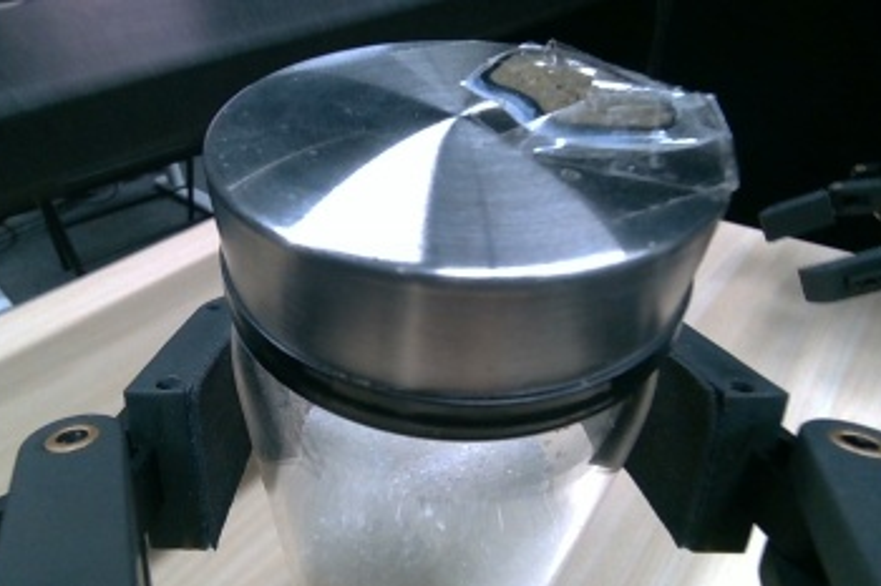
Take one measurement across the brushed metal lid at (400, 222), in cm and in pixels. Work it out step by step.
True size ≈ 5.3 cm
Edges: (217, 222), (716, 222)
Size in pixels = 716 - 217 = 499 px
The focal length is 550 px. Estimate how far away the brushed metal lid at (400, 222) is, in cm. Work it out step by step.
Distance from the camera = focal length · true size / size in pixels = 550 · 5.3 / 499 = 5.8 cm
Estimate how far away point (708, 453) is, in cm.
7.4
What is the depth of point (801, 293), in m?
0.346
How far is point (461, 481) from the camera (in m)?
0.066
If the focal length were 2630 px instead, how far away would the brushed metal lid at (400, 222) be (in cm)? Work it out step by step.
Distance from the camera = focal length · true size / size in pixels = 2630 · 5.3 / 499 = 27.9 cm
